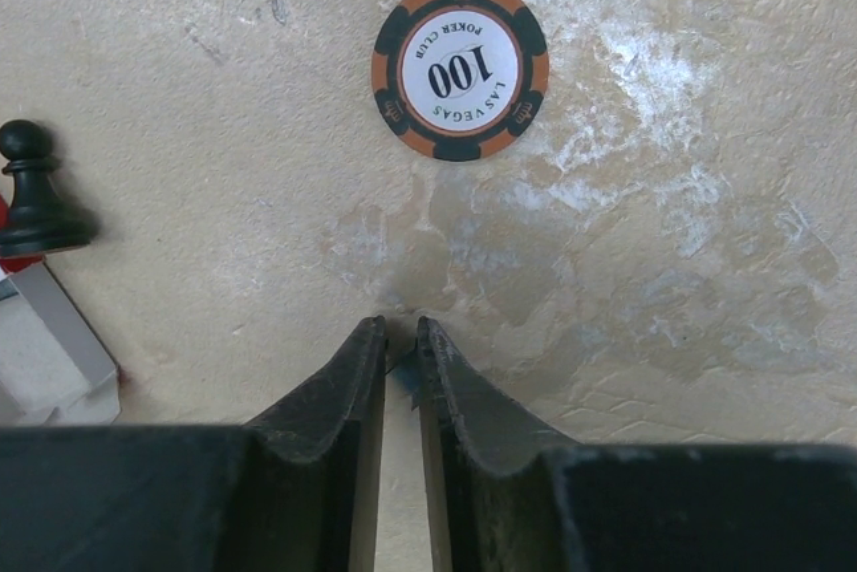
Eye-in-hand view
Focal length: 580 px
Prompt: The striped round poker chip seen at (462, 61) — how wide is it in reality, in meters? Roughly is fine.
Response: approx. 0.04 meters

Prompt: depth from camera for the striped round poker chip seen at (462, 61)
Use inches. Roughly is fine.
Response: approx. 5 inches

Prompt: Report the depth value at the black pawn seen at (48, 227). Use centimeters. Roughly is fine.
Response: approx. 13 centimeters

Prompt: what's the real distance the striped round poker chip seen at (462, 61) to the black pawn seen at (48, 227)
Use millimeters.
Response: approx. 104 millimeters

